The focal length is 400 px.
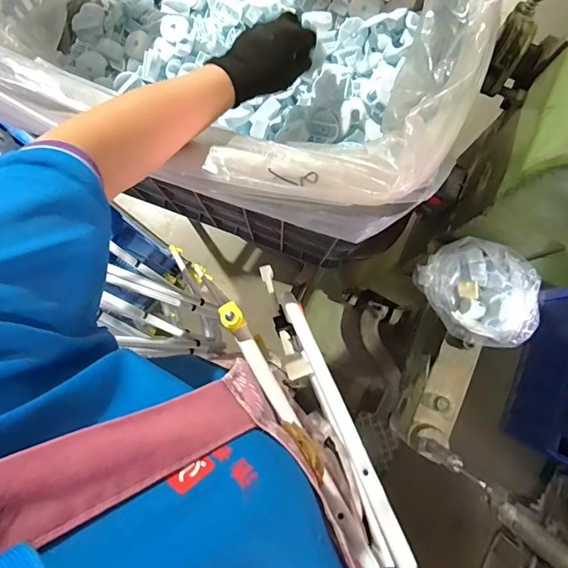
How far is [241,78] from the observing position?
1.235ft

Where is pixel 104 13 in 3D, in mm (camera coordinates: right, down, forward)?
(-335, -505, 659)

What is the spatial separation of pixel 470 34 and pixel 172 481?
0.465 metres

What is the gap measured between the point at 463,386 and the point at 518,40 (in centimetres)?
42.5

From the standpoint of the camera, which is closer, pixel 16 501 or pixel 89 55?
pixel 16 501

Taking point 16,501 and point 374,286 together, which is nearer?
point 16,501

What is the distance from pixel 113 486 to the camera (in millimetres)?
185

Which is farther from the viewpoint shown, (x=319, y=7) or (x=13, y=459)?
(x=319, y=7)

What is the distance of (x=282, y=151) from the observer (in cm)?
37.7

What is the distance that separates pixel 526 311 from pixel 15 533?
0.514 meters

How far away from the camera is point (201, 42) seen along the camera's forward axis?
0.572 meters

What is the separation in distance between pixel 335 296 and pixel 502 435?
0.782 metres

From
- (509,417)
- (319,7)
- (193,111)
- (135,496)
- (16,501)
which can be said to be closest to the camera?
(16,501)

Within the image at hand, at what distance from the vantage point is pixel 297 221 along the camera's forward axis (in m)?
0.405

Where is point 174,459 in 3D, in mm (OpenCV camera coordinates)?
(-55, 85, 210)

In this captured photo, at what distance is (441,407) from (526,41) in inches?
17.71

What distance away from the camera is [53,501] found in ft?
0.549

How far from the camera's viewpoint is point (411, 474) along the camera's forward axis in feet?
4.152

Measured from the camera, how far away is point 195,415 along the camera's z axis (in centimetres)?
23.3

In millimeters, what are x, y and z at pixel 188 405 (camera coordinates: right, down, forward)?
(-55, 66, 235)

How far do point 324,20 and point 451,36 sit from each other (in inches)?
9.64

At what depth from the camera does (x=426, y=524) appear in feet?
3.931

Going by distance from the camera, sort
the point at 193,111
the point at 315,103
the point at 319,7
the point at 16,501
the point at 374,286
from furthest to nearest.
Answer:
the point at 374,286 > the point at 319,7 > the point at 315,103 > the point at 193,111 > the point at 16,501
